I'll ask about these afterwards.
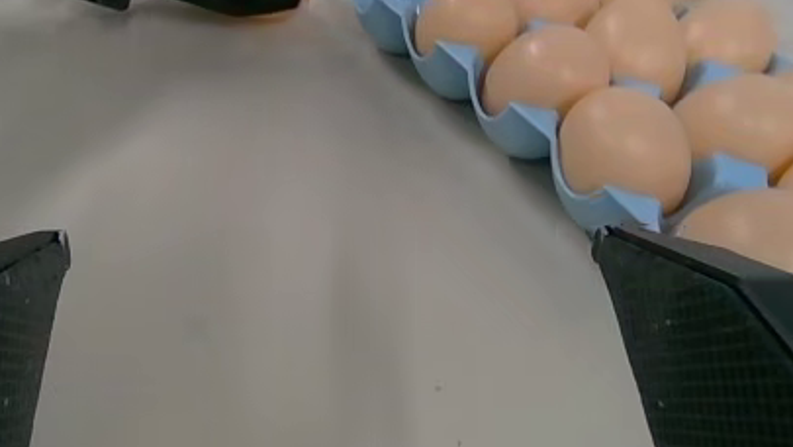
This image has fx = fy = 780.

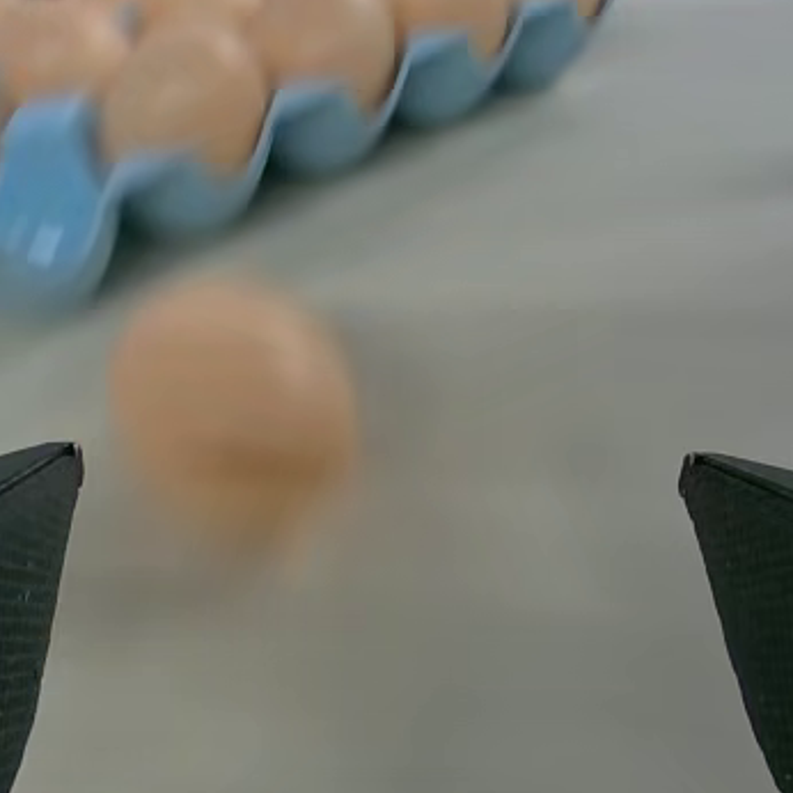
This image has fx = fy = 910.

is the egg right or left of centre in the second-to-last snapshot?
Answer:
right
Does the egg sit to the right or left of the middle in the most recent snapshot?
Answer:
left
